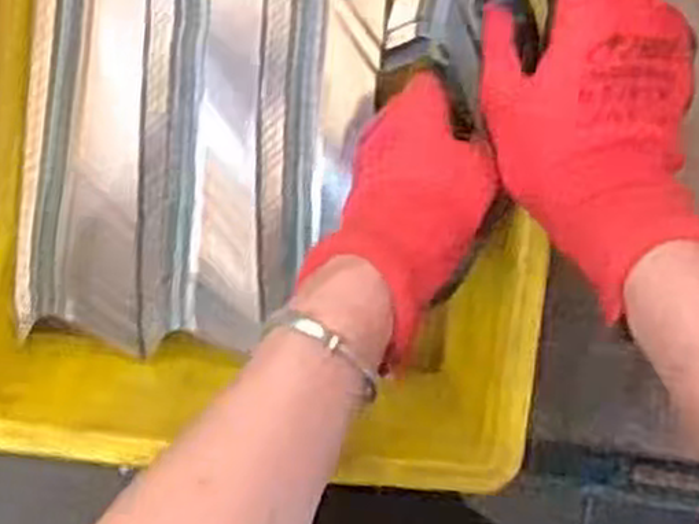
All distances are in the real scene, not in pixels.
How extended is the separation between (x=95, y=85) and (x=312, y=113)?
0.109 metres

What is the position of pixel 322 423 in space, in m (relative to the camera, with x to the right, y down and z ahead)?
(-0.011, 0.059, 0.407)

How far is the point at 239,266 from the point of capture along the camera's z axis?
0.547m

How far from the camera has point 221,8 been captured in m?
0.524

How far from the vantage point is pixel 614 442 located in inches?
24.82

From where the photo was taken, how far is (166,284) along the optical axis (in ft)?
1.801

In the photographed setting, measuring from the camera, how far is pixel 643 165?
17.12 inches

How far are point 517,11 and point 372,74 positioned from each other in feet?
0.367

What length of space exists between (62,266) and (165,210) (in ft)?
0.197

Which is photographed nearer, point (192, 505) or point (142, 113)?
point (192, 505)

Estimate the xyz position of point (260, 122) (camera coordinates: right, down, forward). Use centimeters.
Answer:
(-4.5, -7.0, 53.6)

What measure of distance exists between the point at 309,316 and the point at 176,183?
15.3cm

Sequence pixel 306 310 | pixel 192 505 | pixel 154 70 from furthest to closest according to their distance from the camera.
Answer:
pixel 154 70 > pixel 306 310 > pixel 192 505

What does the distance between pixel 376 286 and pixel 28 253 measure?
208 millimetres

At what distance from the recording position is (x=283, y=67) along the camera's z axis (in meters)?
0.533

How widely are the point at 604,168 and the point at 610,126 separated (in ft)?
0.053

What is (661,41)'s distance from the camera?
436 millimetres

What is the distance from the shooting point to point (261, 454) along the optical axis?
38.5 centimetres

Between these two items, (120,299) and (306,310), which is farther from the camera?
(120,299)

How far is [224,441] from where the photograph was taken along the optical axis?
38.7 centimetres

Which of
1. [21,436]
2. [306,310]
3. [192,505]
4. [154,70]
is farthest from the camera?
[154,70]

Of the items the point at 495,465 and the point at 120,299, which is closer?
the point at 495,465

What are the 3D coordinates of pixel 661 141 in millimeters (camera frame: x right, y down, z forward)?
(123, -48, 442)
